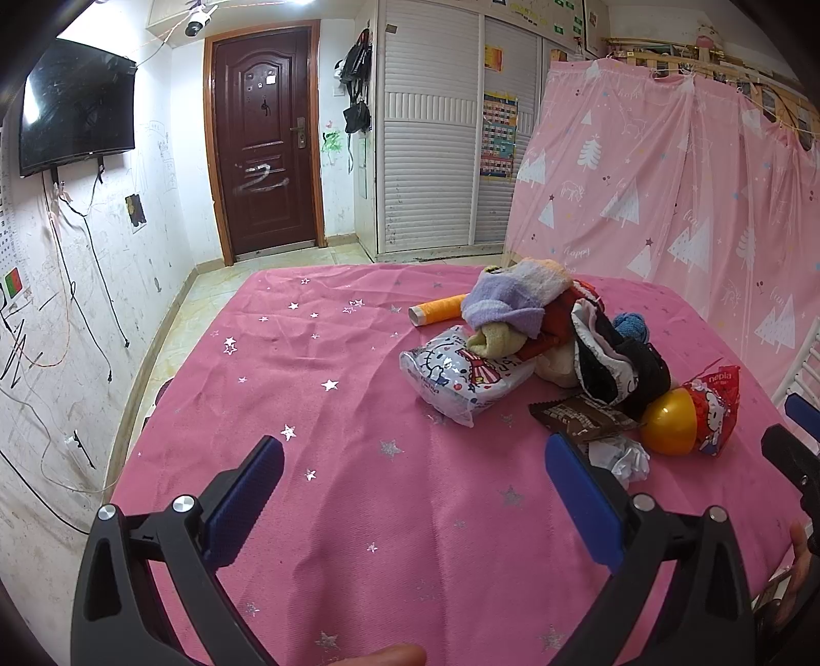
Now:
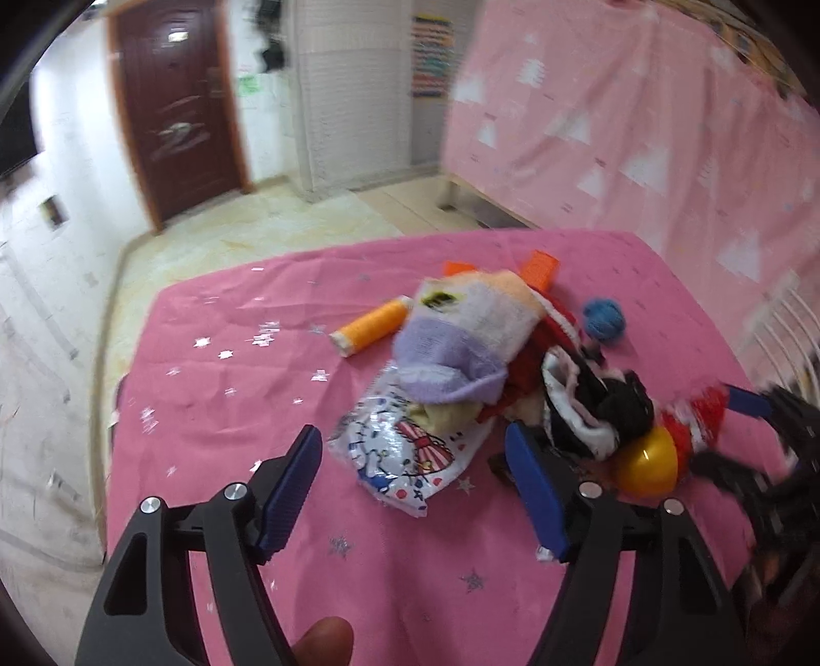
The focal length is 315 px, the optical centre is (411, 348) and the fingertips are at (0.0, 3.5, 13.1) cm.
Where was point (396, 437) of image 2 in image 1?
[457, 357]
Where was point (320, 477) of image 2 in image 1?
[383, 396]
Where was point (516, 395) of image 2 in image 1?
[552, 342]
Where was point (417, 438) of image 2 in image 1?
[473, 359]
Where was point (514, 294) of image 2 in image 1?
[551, 267]
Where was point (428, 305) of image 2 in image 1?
[489, 271]
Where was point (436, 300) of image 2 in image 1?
[495, 269]
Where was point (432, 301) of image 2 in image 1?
[492, 269]
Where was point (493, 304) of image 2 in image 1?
[535, 269]
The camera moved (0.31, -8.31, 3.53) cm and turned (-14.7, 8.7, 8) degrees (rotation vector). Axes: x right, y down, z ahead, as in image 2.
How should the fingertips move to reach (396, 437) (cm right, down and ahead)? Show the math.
Match in image 1: (457, 357)
Lens distortion: small
Corrected for the turn = (457, 357) rotated by (14.7, -8.7, -8) degrees = (404, 272)
Parallax in y = 272 − 437 = -165 px
Pixels from centre = 272 − 348 = -76 px
Depth = (focal length × move down − pixels from centre × move ahead) ÷ parallax = (315 × (-8.31) − (-76) × 3.53) ÷ (-165) = (-2617.65 − (-268.28)) ÷ (-165) = -2349.37 ÷ (-165) = 14.2 cm
Right of the camera = (x − centre x) × depth ÷ focal length = (396 − 411) × 14.2 ÷ 315 = -0.7 cm
Down from the camera = (y − centre y) × depth ÷ focal length = (437 − 348) × 14.2 ÷ 315 = 4.0 cm
Offset = (right, down, depth) − fingertips = (-0.7, 4.0, 14.2) − (0.0, 3.5, 13.1) = (-0.7, 0.5, 1.1) cm
If I closed now, would that point be between the fingertips? maybe
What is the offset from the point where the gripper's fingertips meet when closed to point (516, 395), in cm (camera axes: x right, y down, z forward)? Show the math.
Match in image 1: (552, 342)
Lens distortion: small
Corrected for the turn = (552, 342) rotated by (14.7, -8.7, -8) degrees = (495, 245)
Parallax in y = 245 − 395 = -150 px
Pixels from centre = 245 − 348 = -103 px
Depth = (focal length × move down − pixels from centre × move ahead) ÷ parallax = (315 × (-8.31) − (-103) × 3.53) ÷ (-150) = (-2617.65 − (-363.59)) ÷ (-150) = -2254.06 ÷ (-150) = 15.0 cm
Right of the camera ≈ 5.2 cm
Down from the camera ≈ 2.4 cm
Offset = (right, down, depth) − fingertips = (5.2, 2.4, 15.0) − (0.0, 3.5, 13.1) = (5.2, -1.1, 1.9) cm
If I closed now, would that point be between the fingertips? no
